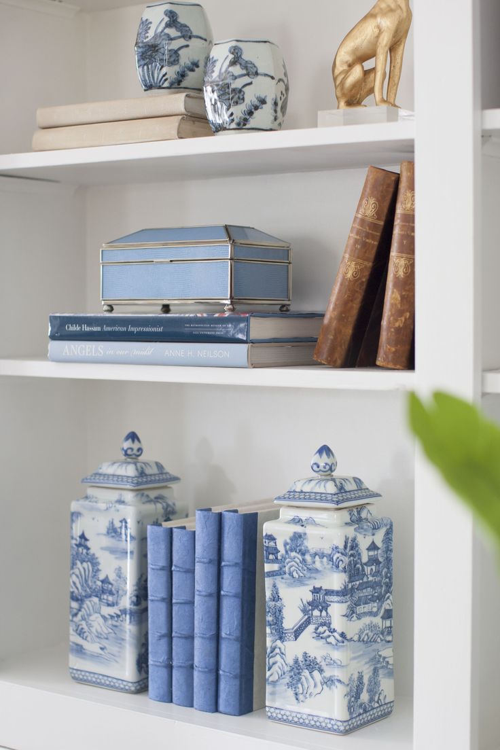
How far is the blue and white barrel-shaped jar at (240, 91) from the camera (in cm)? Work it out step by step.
Opposite edges: (244, 39), (244, 131)
Actual size ≈ 12.3 cm
Size in pixels = 131 - 39 = 92 px
Focal length ≈ 1880 px
Distance = focal length × actual size / size in pixels = 1880 × 12.3 / 92 = 251.3 cm
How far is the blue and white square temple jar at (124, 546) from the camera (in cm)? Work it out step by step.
Opposite edges: (139, 436), (93, 686)
Actual size ≈ 36.3 cm
Size in pixels = √((139 - 93)² + (686 - 436)²) = 254 px
Distance = focal length × actual size / size in pixels = 1880 × 36.3 / 254 = 268.7 cm
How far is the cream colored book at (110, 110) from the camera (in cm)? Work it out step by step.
Opposite edges: (36, 115), (204, 104)
Actual size ≈ 23.3 cm
Size in pixels = √((204 - 36)² + (115 - 104)²) = 168 px
Distance = focal length × actual size / size in pixels = 1880 × 23.3 / 168 = 260.7 cm
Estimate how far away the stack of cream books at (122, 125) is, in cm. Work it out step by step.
Opposite edges: (36, 129), (206, 114)
Actual size ≈ 23.6 cm
Size in pixels = √((206 - 36)² + (129 - 114)²) = 171 px
Distance = focal length × actual size / size in pixels = 1880 × 23.6 / 171 = 259.5 cm
